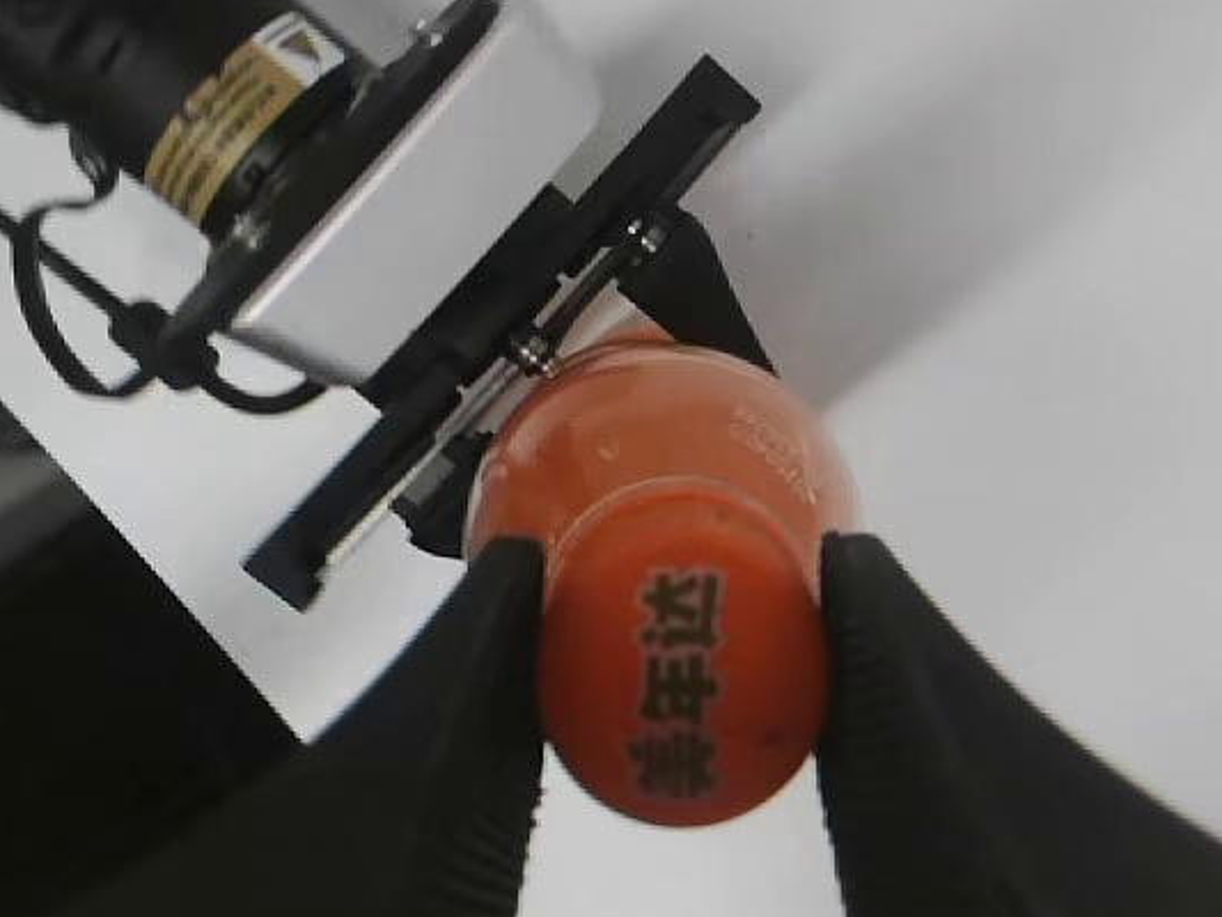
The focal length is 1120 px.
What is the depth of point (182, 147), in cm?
23.1
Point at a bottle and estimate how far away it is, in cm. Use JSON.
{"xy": [709, 441], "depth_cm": 13.7}
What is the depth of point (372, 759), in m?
0.078
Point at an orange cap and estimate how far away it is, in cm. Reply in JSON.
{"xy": [684, 665], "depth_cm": 10.3}
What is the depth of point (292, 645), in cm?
35.2
